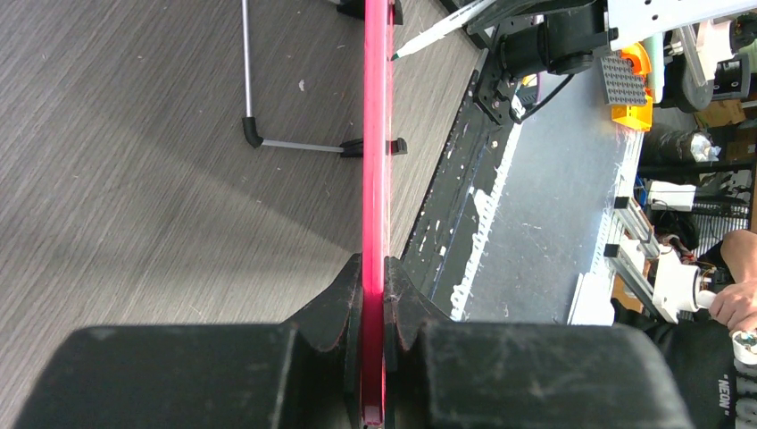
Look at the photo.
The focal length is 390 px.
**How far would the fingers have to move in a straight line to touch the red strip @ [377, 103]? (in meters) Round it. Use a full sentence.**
The red strip @ [377, 103] is located 0.07 m from the end effector's fingertips.

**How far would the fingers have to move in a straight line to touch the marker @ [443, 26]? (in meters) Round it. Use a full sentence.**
The marker @ [443, 26] is located 0.18 m from the end effector's fingertips.

